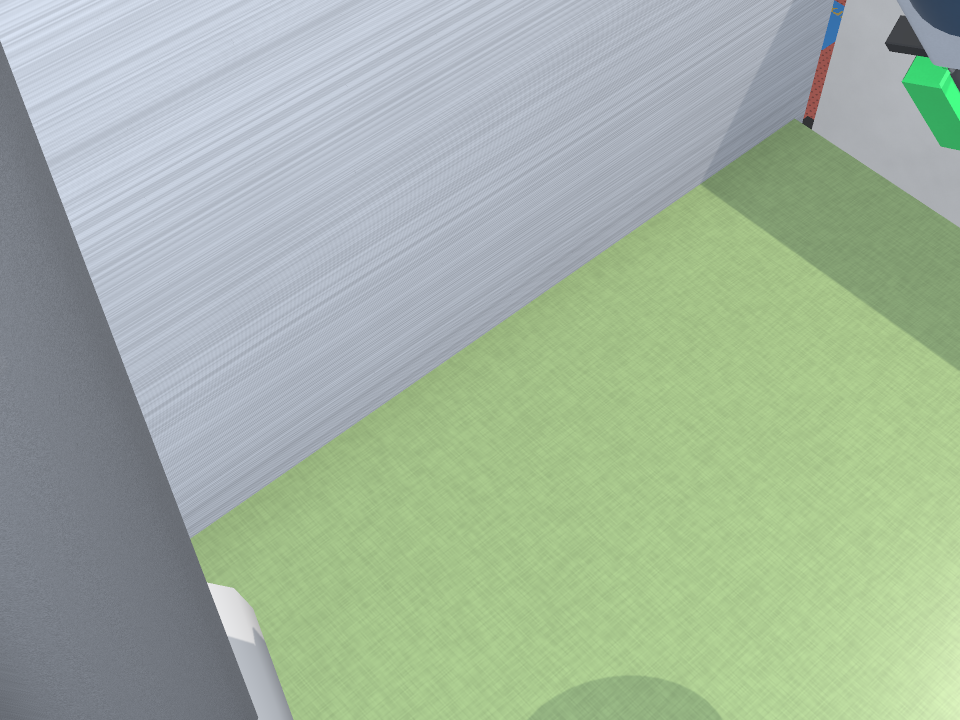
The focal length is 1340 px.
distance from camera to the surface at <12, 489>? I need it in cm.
29.5
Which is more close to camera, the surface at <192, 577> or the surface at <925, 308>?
surface at <192, 577>
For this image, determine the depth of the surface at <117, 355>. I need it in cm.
32.0
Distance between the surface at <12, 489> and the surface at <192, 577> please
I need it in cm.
10.8
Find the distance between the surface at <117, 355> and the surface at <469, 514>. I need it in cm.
46.3
